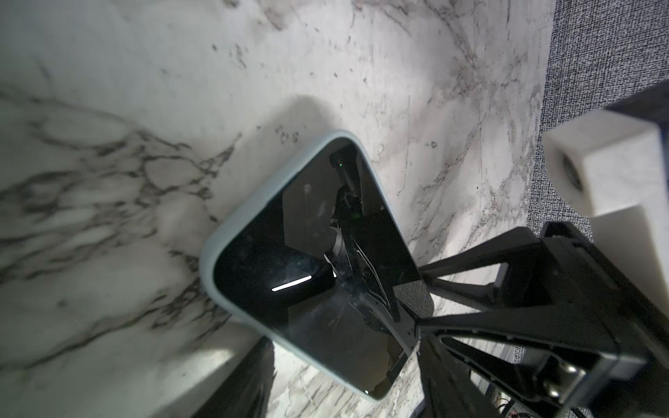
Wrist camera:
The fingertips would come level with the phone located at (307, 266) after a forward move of 0.011 metres.
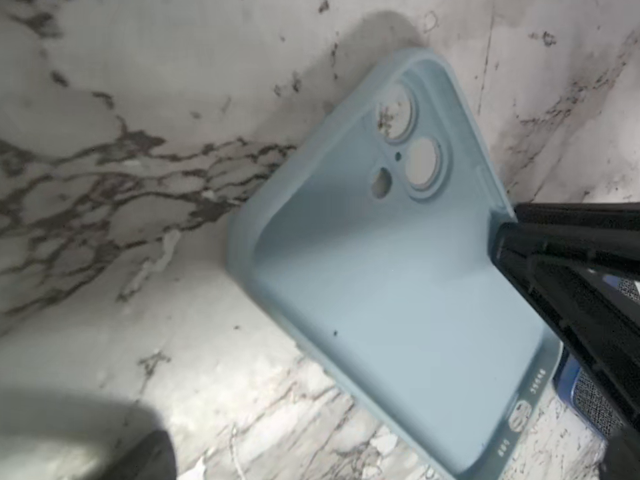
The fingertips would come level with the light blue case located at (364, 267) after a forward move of 0.042 metres.
